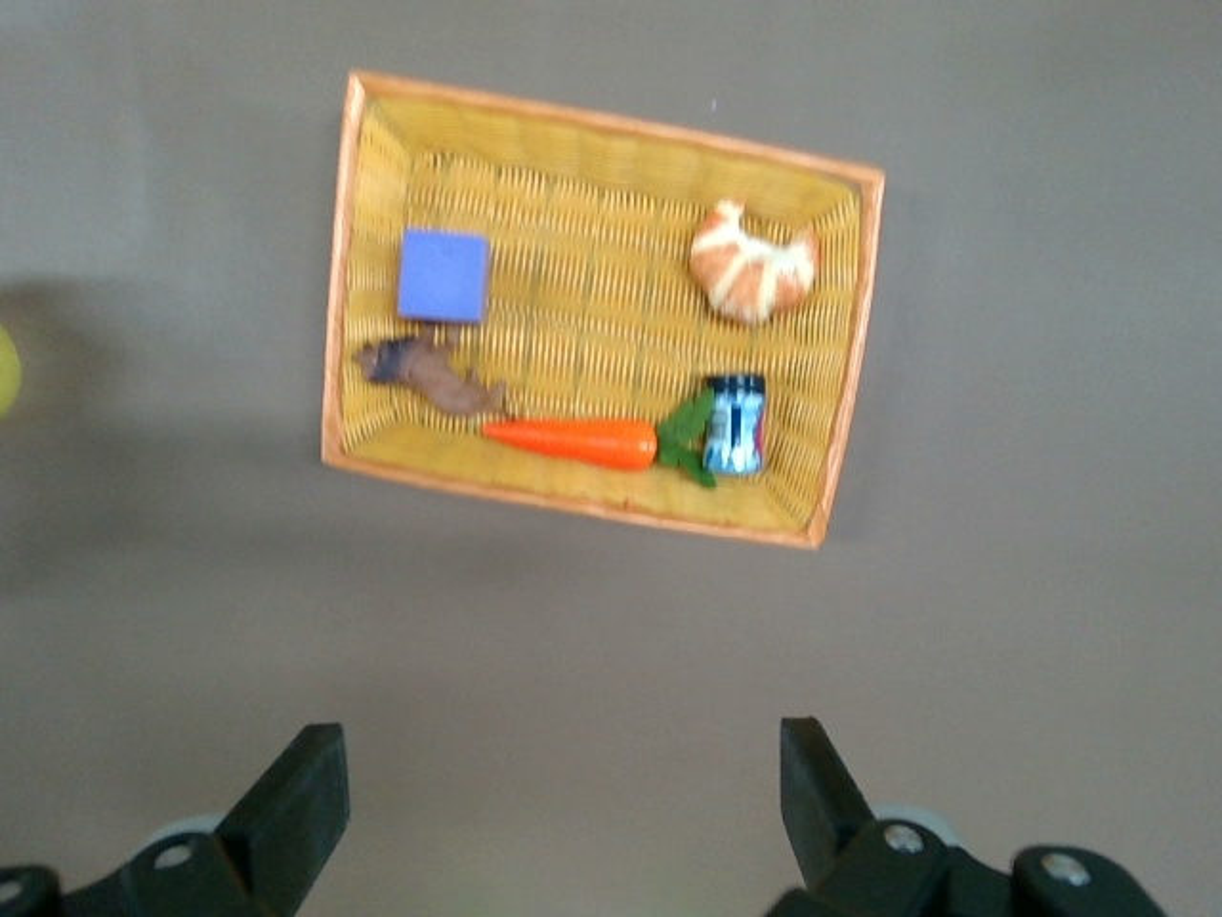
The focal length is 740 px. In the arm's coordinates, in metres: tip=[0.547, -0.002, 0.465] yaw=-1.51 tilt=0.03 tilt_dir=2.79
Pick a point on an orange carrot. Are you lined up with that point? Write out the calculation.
Orange carrot: at (613, 444)
Going straight down, the gripper lands at: (603, 457)
Gap right in the picture ~ 0.009 m
Gap up in the picture ~ 0.010 m
Picture right, in the arm's axes = (cos(yaw), sin(yaw)) = (cos(-1.51), sin(-1.51)) = (0.061, -0.998)
Picture up, in the arm's axes = (-sin(yaw), cos(yaw)) = (0.998, 0.061)
Move = gap right * picture right + gap up * picture up = 0.009 * (0.061, -0.998) + 0.010 * (0.998, 0.061) = (0.011, -0.008) m
Goal = tip + move = (0.547, -0.002) + (0.011, -0.008) = (0.558, -0.010) m
Distance to move = sqrt(0.011**2 + (-0.008)**2) = 0.014 m
Lined up (within 0.02 m)? 0.014 < 0.02, so yes
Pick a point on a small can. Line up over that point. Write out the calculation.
Small can: at (736, 425)
Going straight down, the gripper lands at: (603, 457)
Gap right in the picture ~ 0.104 m
Gap up in the picture ~ 0.026 m
Picture right, in the arm's axes = (cos(yaw), sin(yaw)) = (cos(-1.51), sin(-1.51)) = (0.061, -0.998)
Picture up, in the arm's axes = (-sin(yaw), cos(yaw)) = (0.998, 0.061)
Move = gap right * picture right + gap up * picture up = 0.104 * (0.061, -0.998) + 0.026 * (0.998, 0.061) = (0.032, -0.102) m
Goal = tip + move = (0.547, -0.002) + (0.032, -0.102) = (0.579, -0.104) m
Distance to move = sqrt(0.032**2 + (-0.102)**2) = 0.107 m
Lined up already (within 0.02 m)? 0.107 >= 0.02, so no
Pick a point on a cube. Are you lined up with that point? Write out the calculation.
Cube: at (443, 266)
Going straight down, the gripper lands at: (603, 457)
Gap right in the picture ~ -0.113 m
Gap up in the picture ~ 0.146 m
Picture right, in the arm's axes = (cos(yaw), sin(yaw)) = (cos(-1.51), sin(-1.51)) = (0.061, -0.998)
Picture up, in the arm's axes = (-sin(yaw), cos(yaw)) = (0.998, 0.061)
Move = gap right * picture right + gap up * picture up = -0.113 * (0.061, -0.998) + 0.146 * (0.998, 0.061) = (0.139, 0.122) m
Goal = tip + move = (0.547, -0.002) + (0.139, 0.122) = (0.686, 0.120) m
Distance to move = sqrt(0.139**2 + 0.122**2) = 0.185 m
Lined up (within 0.02 m)? 0.185 >= 0.02, so no
